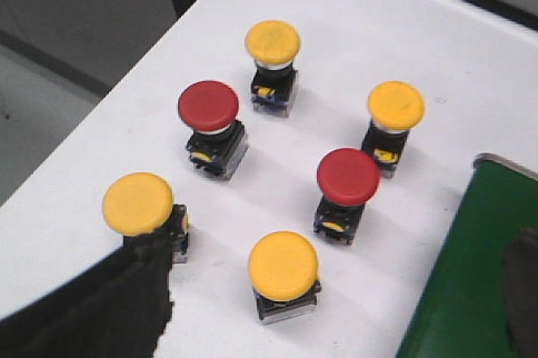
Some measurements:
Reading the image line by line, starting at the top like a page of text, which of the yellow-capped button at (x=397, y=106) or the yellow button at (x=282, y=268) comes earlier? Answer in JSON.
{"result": "the yellow-capped button"}
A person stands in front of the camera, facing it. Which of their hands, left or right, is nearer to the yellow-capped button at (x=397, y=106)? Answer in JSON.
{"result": "left"}
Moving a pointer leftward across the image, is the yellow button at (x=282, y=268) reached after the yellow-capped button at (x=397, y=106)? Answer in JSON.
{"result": "yes"}
